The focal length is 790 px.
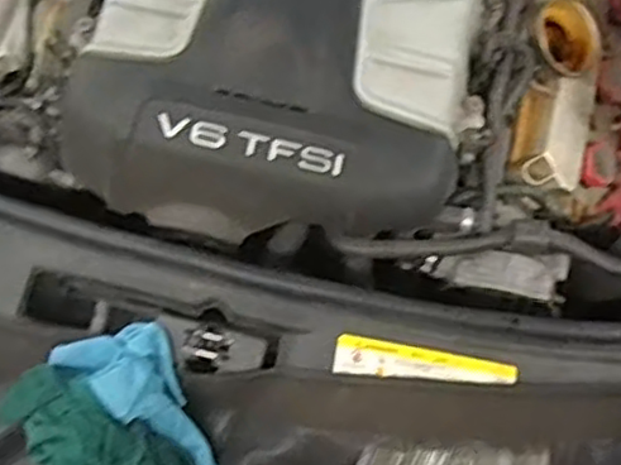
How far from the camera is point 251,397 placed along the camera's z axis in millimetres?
614

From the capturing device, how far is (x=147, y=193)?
0.665 meters

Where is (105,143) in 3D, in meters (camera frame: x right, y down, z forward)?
(-0.169, -0.073, 0.653)

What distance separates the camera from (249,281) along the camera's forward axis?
0.620m

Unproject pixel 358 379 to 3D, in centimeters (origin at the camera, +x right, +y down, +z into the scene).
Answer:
(3.7, 11.5, 61.0)

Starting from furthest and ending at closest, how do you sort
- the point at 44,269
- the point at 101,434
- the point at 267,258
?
1. the point at 267,258
2. the point at 44,269
3. the point at 101,434

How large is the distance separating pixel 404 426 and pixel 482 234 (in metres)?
0.183

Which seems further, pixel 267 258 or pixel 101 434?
pixel 267 258

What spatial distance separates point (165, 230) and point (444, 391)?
271 mm

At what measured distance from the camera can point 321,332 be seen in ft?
2.045

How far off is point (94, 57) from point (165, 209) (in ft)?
0.455

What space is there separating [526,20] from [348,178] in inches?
9.70

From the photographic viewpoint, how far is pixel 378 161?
0.632 meters

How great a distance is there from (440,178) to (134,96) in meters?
0.258

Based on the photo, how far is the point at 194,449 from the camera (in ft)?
2.030

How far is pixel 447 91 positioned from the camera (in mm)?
656

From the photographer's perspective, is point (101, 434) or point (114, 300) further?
point (114, 300)

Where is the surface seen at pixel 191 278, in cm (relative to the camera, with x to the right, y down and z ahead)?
(-9.3, 3.6, 61.8)

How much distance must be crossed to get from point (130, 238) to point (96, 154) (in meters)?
0.094

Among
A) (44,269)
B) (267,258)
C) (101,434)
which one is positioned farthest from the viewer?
(267,258)

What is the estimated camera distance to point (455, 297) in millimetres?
726

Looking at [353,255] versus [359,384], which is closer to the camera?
[359,384]

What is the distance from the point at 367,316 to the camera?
621 millimetres
